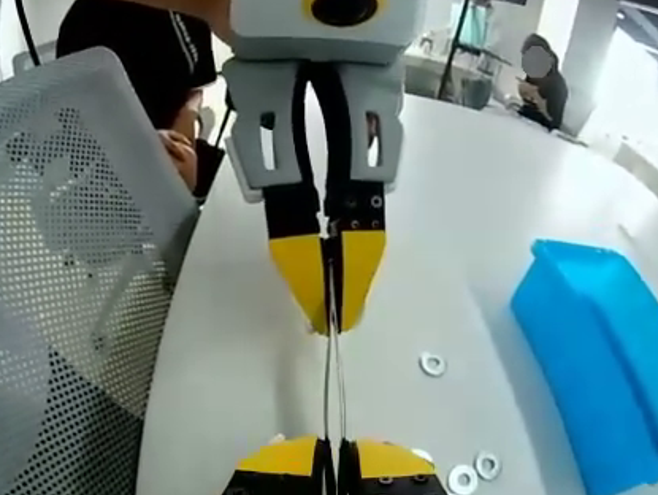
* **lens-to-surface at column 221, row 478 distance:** 11.3 cm
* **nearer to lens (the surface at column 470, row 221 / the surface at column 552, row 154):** the surface at column 470, row 221
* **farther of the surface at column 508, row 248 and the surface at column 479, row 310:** the surface at column 508, row 248
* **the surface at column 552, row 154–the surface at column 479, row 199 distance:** 42.6 cm
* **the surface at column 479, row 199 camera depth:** 33.9 cm
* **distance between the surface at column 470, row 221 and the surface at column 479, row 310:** 11.5 cm
